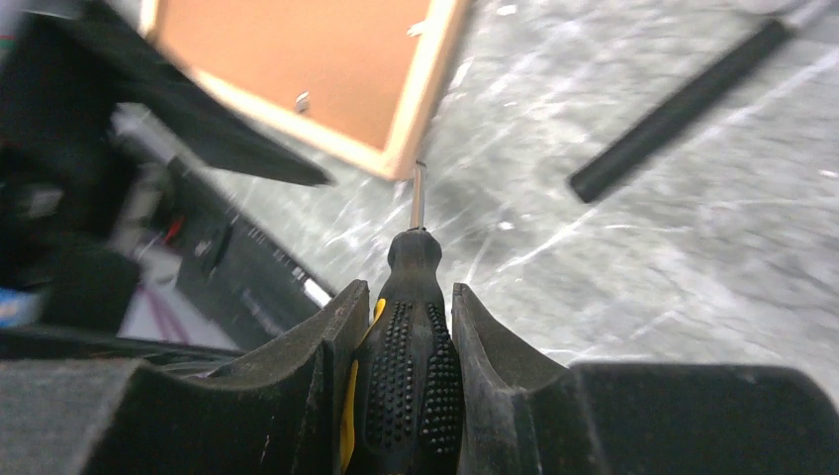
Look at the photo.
Question: How much jaw opening does the black rod at (683, 108) require, in centimeters? Roughly is fine. Return JSON.
Answer: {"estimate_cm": 2}

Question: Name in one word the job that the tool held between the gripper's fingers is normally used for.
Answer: Screwing

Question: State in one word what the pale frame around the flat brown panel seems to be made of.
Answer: Wood

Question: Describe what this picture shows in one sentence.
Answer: A black gripper holds a screwdriver with a black and yellow handle over a grey marbled surface, near a wood-framed brown panel and a black rod-like handle.

